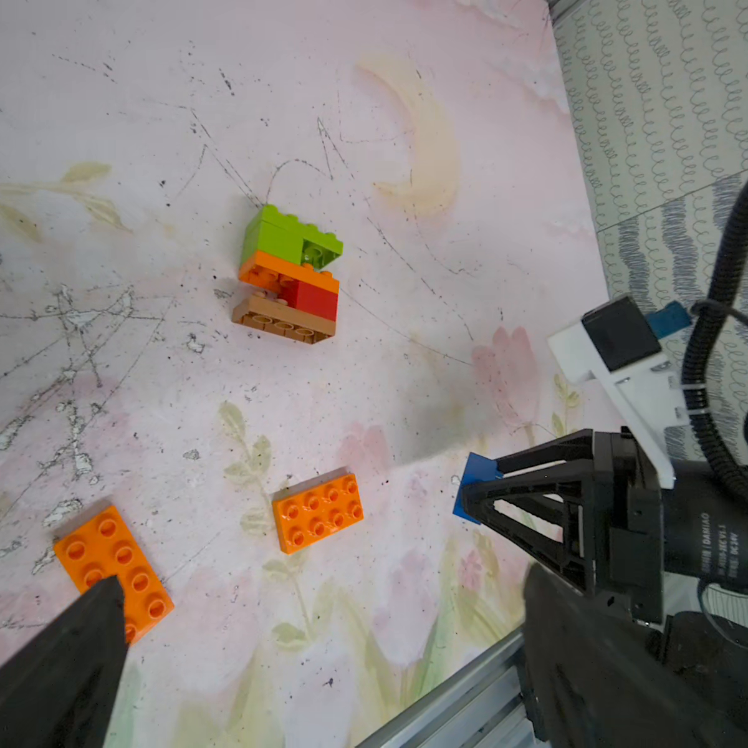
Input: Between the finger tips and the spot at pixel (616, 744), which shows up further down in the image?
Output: The spot at pixel (616, 744).
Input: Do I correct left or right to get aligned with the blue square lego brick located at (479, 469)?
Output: Right.
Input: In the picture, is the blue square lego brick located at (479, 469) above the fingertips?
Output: Yes.
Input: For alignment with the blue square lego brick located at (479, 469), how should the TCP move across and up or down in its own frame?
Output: 106 millimeters right; 105 millimeters down.
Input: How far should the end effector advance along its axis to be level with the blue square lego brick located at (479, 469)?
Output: 167 millimeters.
